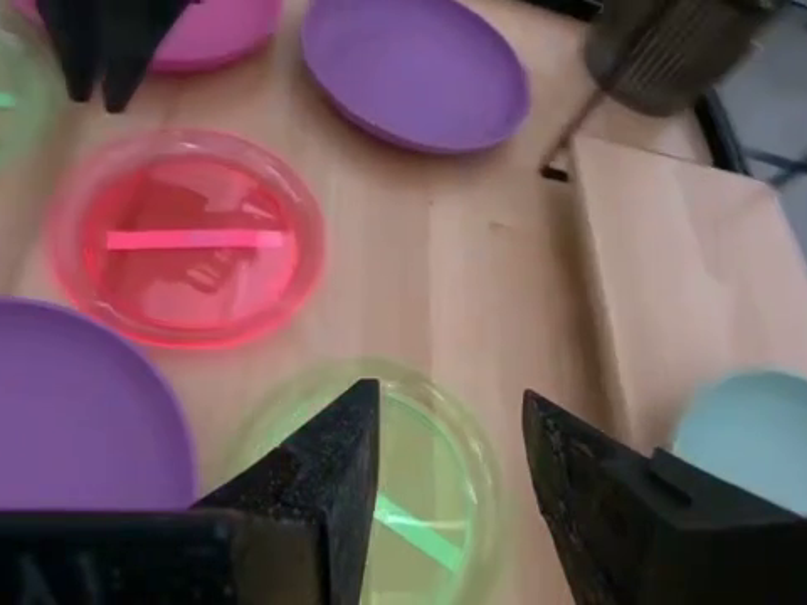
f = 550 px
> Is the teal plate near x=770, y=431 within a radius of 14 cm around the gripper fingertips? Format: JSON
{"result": false}
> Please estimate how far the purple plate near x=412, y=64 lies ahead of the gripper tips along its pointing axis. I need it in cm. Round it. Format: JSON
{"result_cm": 40}
